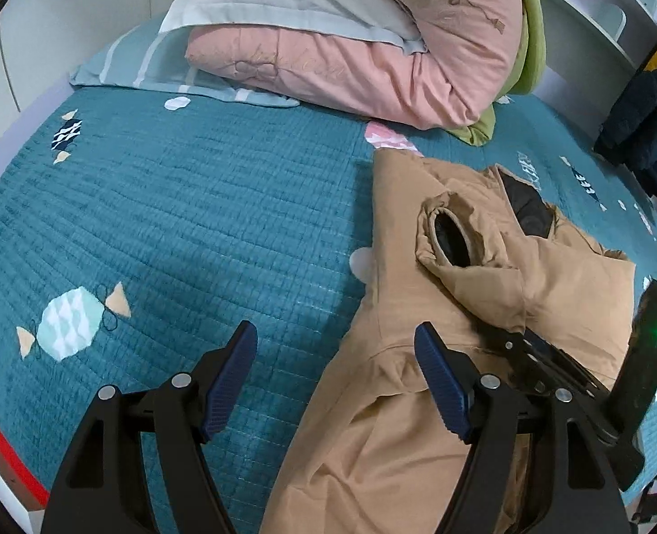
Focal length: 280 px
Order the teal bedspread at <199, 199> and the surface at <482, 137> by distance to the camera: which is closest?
teal bedspread at <199, 199>
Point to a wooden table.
no wooden table visible
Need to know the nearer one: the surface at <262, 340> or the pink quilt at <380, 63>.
surface at <262, 340>
